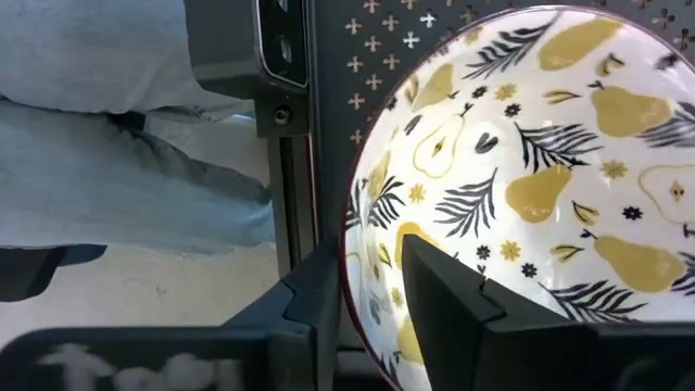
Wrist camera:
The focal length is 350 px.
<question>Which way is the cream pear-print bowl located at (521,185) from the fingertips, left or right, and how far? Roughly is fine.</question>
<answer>6 cm to the right</answer>
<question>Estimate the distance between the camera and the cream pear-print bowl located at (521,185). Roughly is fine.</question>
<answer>14 cm</answer>
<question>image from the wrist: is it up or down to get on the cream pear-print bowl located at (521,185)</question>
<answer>up</answer>
